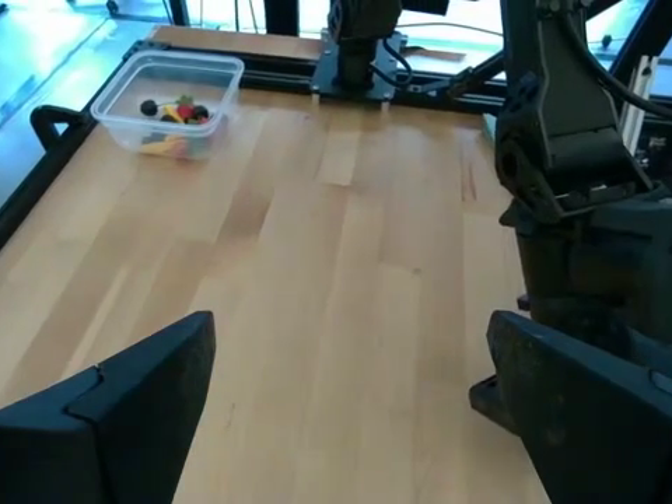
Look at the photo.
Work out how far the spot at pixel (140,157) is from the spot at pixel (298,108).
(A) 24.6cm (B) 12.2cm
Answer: (A)
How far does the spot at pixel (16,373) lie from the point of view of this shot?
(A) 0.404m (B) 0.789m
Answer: (A)
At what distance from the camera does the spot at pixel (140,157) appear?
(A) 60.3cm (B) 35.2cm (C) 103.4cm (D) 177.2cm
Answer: (A)
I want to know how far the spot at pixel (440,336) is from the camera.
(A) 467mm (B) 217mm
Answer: (A)
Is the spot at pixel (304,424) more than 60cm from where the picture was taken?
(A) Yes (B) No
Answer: (B)
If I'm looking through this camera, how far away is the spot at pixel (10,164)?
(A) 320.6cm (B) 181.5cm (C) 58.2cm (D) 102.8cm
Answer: (B)
